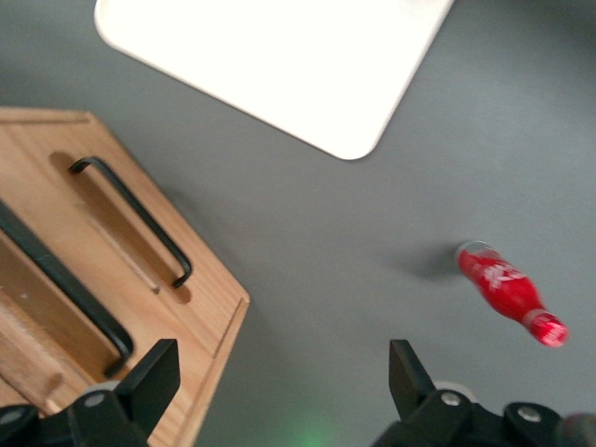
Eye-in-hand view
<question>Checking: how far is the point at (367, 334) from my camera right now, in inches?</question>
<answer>22.2</answer>
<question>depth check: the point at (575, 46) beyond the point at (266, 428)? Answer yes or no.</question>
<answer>no</answer>
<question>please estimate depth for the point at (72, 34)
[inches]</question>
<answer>18.0</answer>
